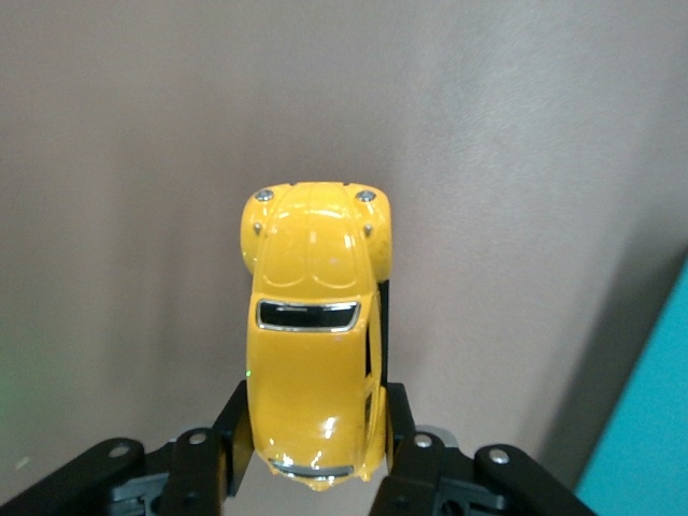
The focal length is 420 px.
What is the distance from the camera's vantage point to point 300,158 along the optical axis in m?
0.20

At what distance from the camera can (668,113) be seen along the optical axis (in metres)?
0.18

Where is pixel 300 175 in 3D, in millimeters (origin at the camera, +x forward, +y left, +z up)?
(198, 22, 41)

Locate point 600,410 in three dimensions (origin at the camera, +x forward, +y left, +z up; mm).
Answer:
(202, -124, -72)

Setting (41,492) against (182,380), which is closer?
(41,492)

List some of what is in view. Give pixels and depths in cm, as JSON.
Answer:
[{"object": "teal bin", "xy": [645, 430], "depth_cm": 17.0}]

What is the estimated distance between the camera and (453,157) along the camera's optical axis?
0.624 ft

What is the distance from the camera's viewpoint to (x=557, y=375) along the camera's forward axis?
201mm

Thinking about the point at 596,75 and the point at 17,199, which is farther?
the point at 17,199

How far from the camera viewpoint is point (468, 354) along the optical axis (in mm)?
206

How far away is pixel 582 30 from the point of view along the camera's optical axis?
0.571ft

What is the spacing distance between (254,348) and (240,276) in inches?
3.79

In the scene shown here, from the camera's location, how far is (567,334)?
0.20 m

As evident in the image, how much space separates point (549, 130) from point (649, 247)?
2.72 inches

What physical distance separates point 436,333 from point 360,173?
0.284 ft

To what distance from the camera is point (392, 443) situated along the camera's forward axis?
0.412 ft

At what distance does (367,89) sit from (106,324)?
182 mm

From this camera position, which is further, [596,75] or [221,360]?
[221,360]
